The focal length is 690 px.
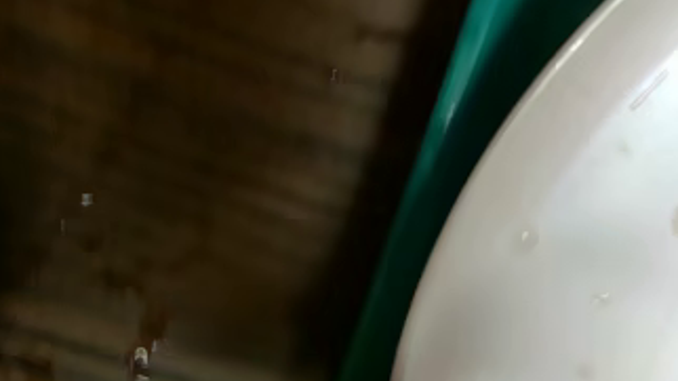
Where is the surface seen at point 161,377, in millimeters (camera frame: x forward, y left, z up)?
(116, 30, -31)

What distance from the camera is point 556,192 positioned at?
101mm

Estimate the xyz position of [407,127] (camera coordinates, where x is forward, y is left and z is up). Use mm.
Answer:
(110, -11, 10)

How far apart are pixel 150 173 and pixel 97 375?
35mm

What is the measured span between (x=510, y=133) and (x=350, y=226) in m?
0.031

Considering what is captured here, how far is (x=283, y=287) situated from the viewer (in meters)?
0.114

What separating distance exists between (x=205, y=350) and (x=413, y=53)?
60 millimetres

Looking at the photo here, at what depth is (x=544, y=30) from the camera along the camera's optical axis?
9.9 cm

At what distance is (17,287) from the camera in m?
0.114

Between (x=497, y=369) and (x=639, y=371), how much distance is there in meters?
0.025

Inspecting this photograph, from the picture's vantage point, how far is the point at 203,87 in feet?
0.358

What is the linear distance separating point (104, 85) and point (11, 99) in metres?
0.014

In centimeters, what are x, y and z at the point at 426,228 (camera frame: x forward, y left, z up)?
(10.2, -1.3, -0.6)

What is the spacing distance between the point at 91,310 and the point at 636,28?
9.6 cm

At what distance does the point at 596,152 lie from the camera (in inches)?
3.95

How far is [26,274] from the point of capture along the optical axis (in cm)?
11.3

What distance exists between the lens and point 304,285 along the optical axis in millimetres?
114

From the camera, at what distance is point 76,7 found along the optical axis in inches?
4.23
